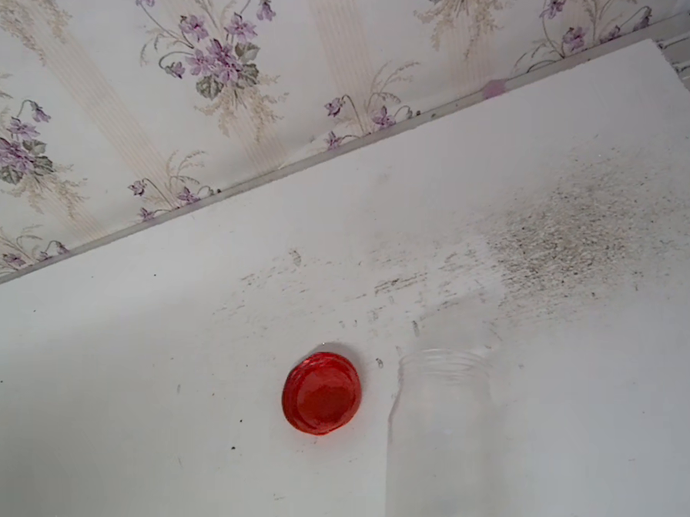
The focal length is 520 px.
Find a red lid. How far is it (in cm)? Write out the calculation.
Position in the image: (321, 390)
Edges: (283, 393), (360, 393)
Size in pixels = 360 - 283 = 77 px
True size ≈ 6.4 cm
Depth = focal length · true size / size in pixels = 520 · 6.4 / 77 = 43.2 cm
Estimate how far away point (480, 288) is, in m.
0.42
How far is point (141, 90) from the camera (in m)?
0.50
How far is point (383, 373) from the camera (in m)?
0.42
